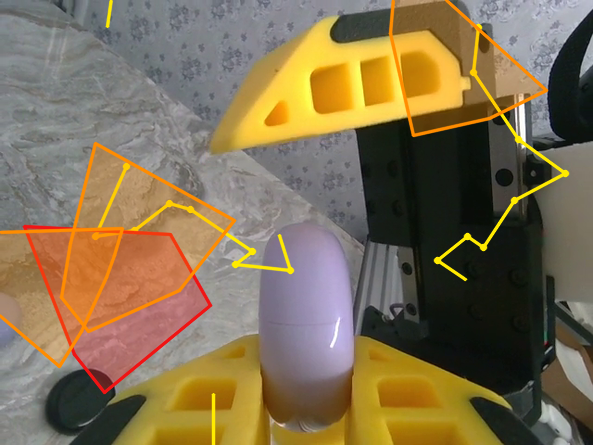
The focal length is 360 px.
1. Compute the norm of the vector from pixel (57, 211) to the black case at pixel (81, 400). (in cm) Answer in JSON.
{"answer_cm": 20.7}
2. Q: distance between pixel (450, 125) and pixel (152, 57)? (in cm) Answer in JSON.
{"answer_cm": 72.3}
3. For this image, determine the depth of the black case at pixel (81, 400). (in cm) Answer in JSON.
{"answer_cm": 28.5}
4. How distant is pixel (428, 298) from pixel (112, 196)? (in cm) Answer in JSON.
{"answer_cm": 41.6}
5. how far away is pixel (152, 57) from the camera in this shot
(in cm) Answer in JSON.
{"answer_cm": 69.6}
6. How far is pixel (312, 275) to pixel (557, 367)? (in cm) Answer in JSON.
{"answer_cm": 60.5}
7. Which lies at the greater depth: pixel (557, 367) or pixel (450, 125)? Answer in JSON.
{"answer": "pixel (557, 367)"}
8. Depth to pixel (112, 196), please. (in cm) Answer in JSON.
{"answer_cm": 44.6}
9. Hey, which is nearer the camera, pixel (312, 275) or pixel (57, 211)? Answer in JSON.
{"answer": "pixel (312, 275)"}
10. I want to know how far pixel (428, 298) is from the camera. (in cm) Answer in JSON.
{"answer_cm": 15.0}
